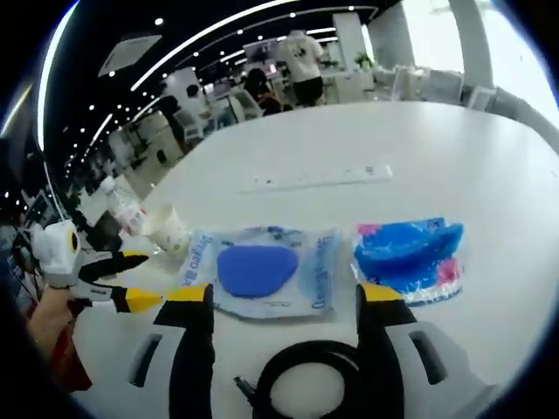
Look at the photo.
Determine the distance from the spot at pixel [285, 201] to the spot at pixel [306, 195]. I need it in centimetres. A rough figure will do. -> about 4cm
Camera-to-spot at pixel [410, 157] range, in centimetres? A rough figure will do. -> about 30cm
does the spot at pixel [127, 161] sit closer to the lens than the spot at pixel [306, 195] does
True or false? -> false
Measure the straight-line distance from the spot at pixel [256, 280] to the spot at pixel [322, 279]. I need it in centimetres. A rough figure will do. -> about 8cm
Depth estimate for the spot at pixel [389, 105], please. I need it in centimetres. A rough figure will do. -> about 59cm
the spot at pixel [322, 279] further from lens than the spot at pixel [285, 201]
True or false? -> false
